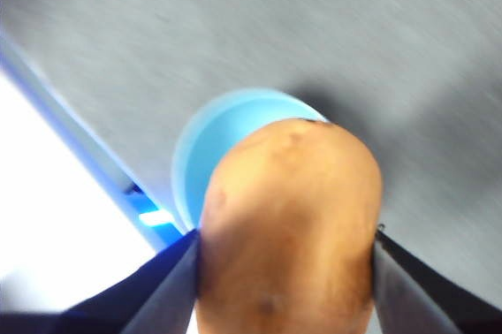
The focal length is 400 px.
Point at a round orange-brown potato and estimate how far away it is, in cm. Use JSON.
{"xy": [294, 193], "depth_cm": 11.0}
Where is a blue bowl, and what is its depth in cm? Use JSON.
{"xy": [239, 112], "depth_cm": 27.9}
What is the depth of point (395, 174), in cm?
30.7
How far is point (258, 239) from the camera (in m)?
0.107
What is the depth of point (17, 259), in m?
0.363
